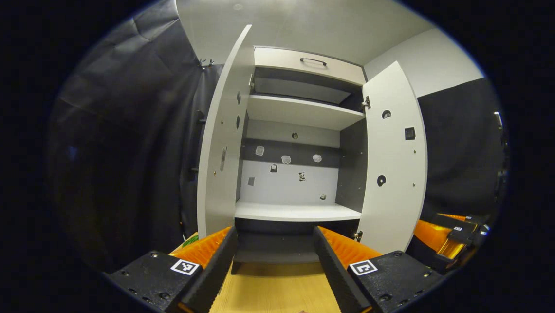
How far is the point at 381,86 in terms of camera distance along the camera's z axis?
0.41 meters

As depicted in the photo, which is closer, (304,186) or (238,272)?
(238,272)

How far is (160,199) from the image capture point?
2.161 ft

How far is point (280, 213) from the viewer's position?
1.742ft

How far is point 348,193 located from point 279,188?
1.107 ft

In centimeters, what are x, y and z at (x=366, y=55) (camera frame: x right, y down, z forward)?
(100.7, -129.8, 117.7)

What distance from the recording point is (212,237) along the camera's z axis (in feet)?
0.36

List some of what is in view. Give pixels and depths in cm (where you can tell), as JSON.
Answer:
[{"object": "desk", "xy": [271, 295]}, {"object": "dark handle", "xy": [313, 60], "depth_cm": 51.8}, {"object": "shoe cabinet", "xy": [300, 178], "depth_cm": 76.7}]

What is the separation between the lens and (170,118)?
726 millimetres

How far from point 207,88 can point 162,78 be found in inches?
13.56

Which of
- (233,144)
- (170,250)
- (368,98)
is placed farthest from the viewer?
(170,250)

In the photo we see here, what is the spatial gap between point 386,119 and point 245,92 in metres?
0.46

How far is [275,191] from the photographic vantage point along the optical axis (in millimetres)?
760

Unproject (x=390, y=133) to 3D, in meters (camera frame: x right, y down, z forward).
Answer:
(0.355, -0.086, 0.393)

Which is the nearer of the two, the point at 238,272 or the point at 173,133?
the point at 238,272

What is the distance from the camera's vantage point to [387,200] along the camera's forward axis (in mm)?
373

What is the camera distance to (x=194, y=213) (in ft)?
2.46

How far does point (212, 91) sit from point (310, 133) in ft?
2.34
